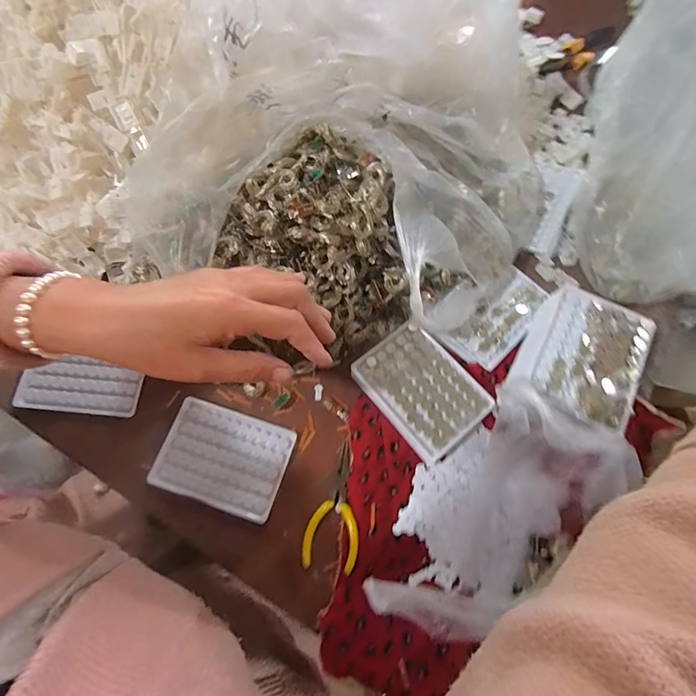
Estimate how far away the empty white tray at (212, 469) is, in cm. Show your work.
Edges: (166, 436), (282, 480)
Real size across the view: about 13.2 cm
Size in the image = sqrt((282 - 166)^2 + (480 - 436)^2) = 124 px
Focal length: about 400 px
Depth = focal length * real size / size in the image = 400 * 13.2 / 124 = 42.6 cm
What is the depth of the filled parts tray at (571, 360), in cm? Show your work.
Edges: (526, 335), (641, 384)
Real size across the view: about 12.4 cm
Size in the image = sqrt((641 - 526)^2 + (384 - 335)^2) = 125 px
Depth = focal length * real size / size in the image = 400 * 12.4 / 125 = 39.7 cm
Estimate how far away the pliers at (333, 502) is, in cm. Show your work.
Edges: (347, 442), (305, 569)
Real size across the view: about 13.7 cm
Size in the image = sqrt((347 - 305)^2 + (569 - 442)^2) = 134 px
Depth = focal length * real size / size in the image = 400 * 13.7 / 134 = 40.9 cm
